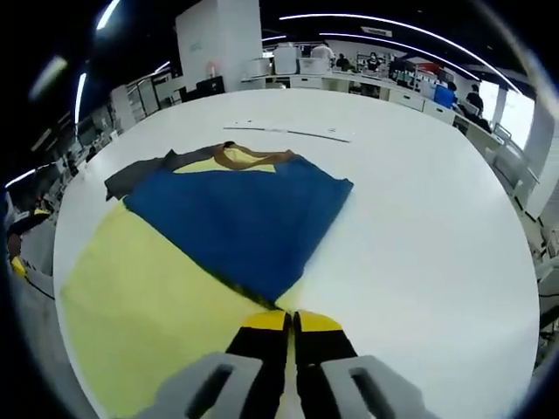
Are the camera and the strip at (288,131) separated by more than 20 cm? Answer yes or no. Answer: Yes
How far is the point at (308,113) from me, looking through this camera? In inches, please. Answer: Roughly 16.0 in
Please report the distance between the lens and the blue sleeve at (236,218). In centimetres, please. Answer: Roughly 17.5 cm
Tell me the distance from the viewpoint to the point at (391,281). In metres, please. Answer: Roughly 0.129 m
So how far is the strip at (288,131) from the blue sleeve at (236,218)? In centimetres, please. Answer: Roughly 23.7 cm
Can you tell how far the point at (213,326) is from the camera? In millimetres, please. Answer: Roughly 112 mm
